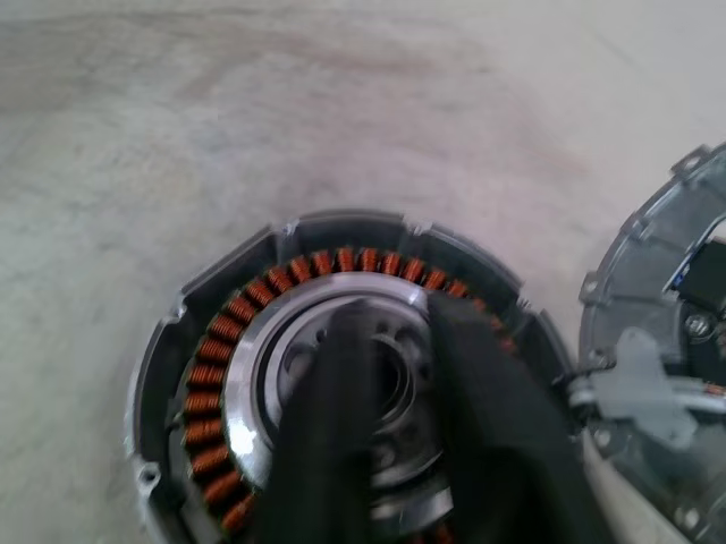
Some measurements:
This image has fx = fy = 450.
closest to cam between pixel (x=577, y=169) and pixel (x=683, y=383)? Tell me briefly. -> I'd say pixel (x=683, y=383).
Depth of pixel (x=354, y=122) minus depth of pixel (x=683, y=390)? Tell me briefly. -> Looks like 11.3 centimeters.
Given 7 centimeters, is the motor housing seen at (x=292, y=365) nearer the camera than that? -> No
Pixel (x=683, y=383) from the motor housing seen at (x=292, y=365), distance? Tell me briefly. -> About 7.6 centimeters, straight-line.
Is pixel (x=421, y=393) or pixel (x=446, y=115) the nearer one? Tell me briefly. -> Pixel (x=421, y=393) is nearer.
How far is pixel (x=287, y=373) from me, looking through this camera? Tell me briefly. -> 9.5 centimeters.
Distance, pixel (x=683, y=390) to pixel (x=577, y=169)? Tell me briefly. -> About 12.8 centimeters apart.
